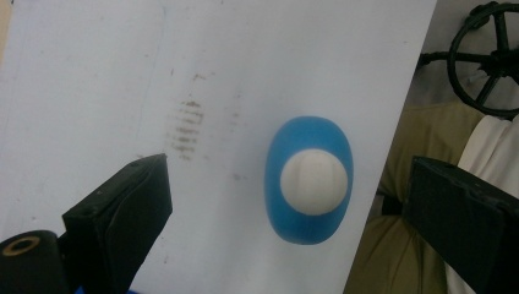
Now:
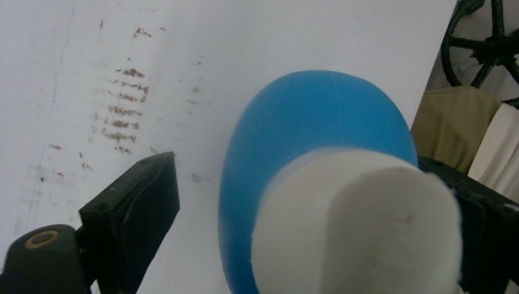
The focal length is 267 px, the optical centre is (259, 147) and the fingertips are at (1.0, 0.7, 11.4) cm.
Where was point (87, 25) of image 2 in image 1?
[163, 73]
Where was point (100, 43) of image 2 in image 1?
[171, 85]
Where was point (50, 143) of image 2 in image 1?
[136, 154]
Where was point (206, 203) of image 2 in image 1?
[244, 195]
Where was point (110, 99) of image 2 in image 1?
[177, 123]
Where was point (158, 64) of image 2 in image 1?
[210, 98]
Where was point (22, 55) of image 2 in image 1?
[120, 94]
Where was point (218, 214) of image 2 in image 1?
[265, 204]
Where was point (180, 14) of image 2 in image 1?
[225, 63]
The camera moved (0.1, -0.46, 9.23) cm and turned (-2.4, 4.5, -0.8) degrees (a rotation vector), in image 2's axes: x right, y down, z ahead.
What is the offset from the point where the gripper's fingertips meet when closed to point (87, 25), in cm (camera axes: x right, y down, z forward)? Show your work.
In image 1: (163, 73)
Lens distortion: small
With the camera's turn undone = (163, 73) rotated by (2.4, -4.5, 0.8) degrees = (138, 57)
Parallax in x = 138 - 87 = 51 px
Pixels from centre = 138 - 259 = -121 px
Depth = (focal length * move right - pixels from centre * move ahead) / parallax = (267 * 0.1 - (-121) * 9.23) / 51 = (26.7 - (-1116.83)) / 51 = 1143.53 / 51 = 22.4 cm
Right of the camera ~ -14.6 cm
Down from the camera ~ -10.4 cm
Offset = (right, down, depth) - fingertips = (-14.6, -10.4, 22.4) - (1.0, 0.7, 11.4) = (-15.6, -11.1, 11.0) cm
Between the fingers? no
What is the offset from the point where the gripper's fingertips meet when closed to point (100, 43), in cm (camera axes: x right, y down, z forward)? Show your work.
In image 1: (171, 85)
Lens distortion: small
With the camera's turn undone = (171, 85) rotated by (2.4, -4.5, 0.8) degrees = (147, 70)
Parallax in x = 147 - 100 = 47 px
Pixels from centre = 147 - 259 = -112 px
Depth = (focal length * move right - pixels from centre * move ahead) / parallax = (267 * 0.1 - (-112) * 9.23) / 47 = (26.7 - (-1033.76)) / 47 = 1060.46 / 47 = 22.6 cm
Right of the camera ~ -13.6 cm
Down from the camera ~ -8.9 cm
Offset = (right, down, depth) - fingertips = (-13.6, -8.9, 22.6) - (1.0, 0.7, 11.4) = (-14.6, -9.6, 11.2) cm
Between the fingers? no
